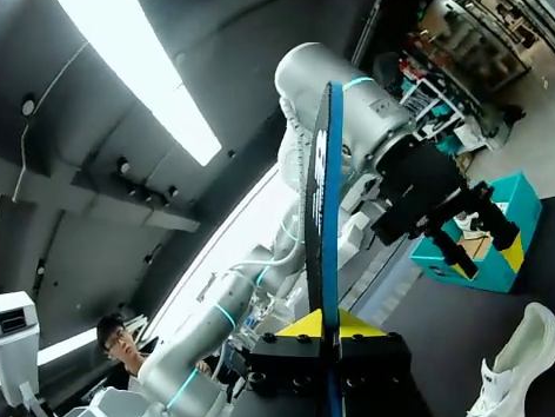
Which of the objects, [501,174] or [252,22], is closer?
[501,174]

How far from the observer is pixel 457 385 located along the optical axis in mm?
321

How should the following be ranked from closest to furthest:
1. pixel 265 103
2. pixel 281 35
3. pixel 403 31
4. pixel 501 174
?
pixel 501 174 → pixel 403 31 → pixel 281 35 → pixel 265 103

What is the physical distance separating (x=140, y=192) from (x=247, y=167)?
2.570 meters

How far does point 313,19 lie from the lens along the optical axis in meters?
3.119

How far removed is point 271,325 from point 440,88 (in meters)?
4.631

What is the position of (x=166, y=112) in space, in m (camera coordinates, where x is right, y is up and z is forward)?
(-0.814, 0.662, 1.532)

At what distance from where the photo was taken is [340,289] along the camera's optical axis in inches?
65.36

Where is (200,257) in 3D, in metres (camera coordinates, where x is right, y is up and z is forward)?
(-1.654, -0.990, 4.979)

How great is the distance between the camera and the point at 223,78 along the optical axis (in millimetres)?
3077

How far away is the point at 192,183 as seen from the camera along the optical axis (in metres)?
4.575

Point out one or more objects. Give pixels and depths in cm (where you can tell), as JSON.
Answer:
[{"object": "insole", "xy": [321, 199]}, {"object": "shoe", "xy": [514, 382], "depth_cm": 15.6}]

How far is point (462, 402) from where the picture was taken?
0.275 m

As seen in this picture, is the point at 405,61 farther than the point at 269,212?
No

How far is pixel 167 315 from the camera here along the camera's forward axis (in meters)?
4.876

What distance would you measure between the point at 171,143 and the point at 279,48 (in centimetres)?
216.1

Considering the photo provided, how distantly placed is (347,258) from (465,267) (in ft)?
6.206

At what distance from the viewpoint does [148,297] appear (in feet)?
16.225
